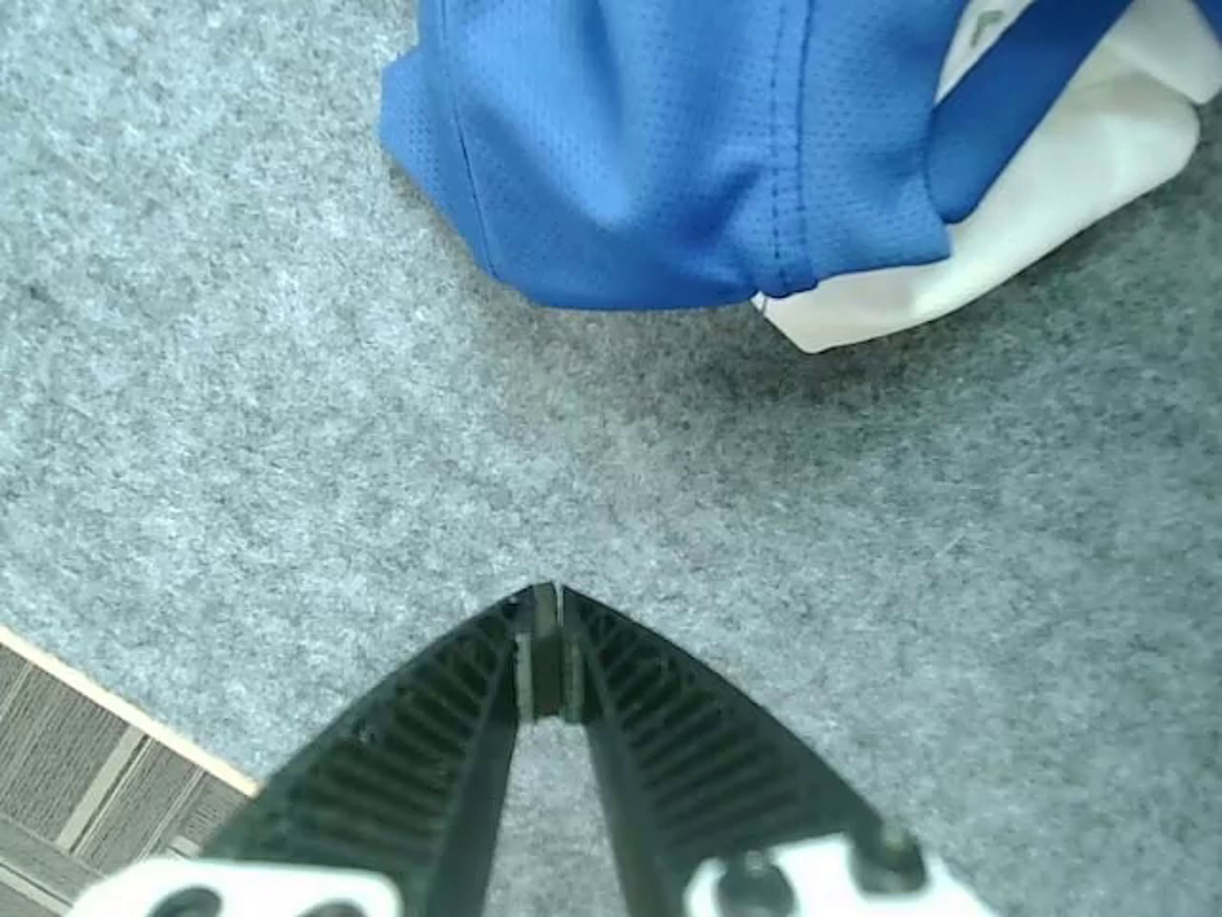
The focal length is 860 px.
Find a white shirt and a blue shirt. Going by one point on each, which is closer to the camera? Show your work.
White shirt: at (1072, 172), depth ≈ 14.1 cm
Blue shirt: at (688, 134), depth ≈ 11.8 cm
Comparison: 11.8 < 14.1
Answer: blue shirt
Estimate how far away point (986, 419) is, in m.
0.176
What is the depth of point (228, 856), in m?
0.079
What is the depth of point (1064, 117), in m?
0.137
